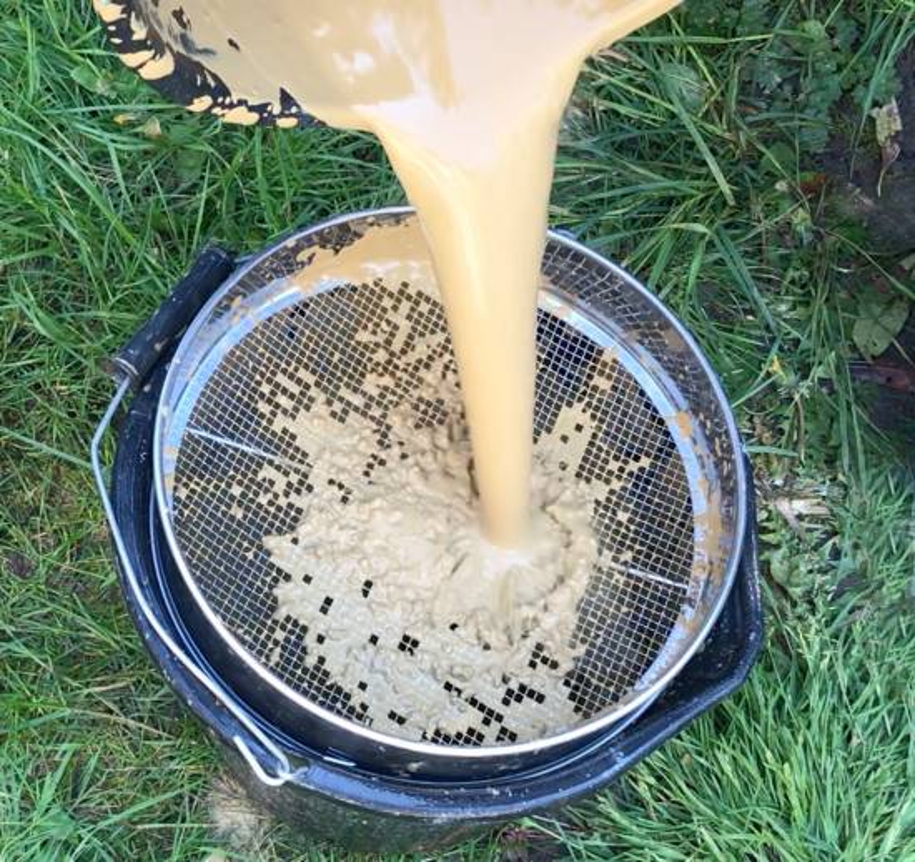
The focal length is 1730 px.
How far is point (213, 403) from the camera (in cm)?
94.4
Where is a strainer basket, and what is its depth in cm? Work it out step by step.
Location: (589, 423)
Edge pixels: (155, 428), (739, 553)
Size in the image = sqrt((739 - 155)^2 + (553 - 428)^2) = 597 px
Physical size ≈ 32.3 cm
Depth = focal length * physical size / size in the image = 1730 * 32.3 / 597 = 93.6 cm
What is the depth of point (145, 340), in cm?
89.3
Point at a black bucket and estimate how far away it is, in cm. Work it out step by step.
Location: (323, 771)
Edge pixels: (108, 516), (603, 786)
Size in the image = sqrt((603 - 108)^2 + (786 - 516)^2) = 564 px
Physical size ≈ 27.5 cm
Depth = focal length * physical size / size in the image = 1730 * 27.5 / 564 = 84.4 cm
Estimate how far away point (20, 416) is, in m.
1.047
